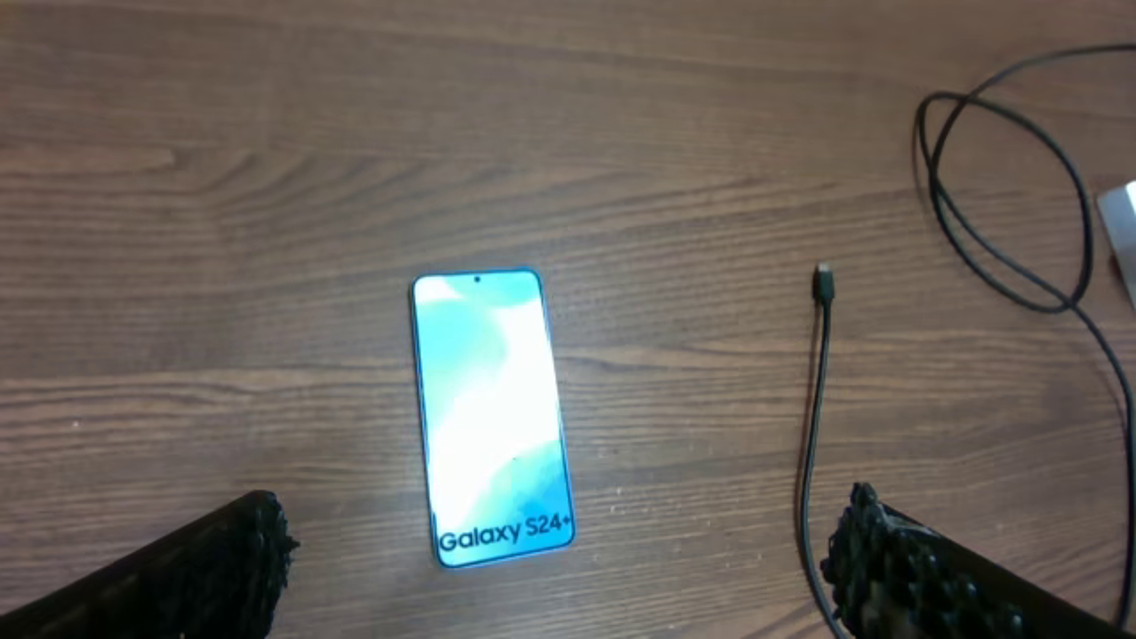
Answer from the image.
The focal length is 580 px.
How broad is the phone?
75 mm
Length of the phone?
157 mm
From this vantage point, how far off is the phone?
309 mm
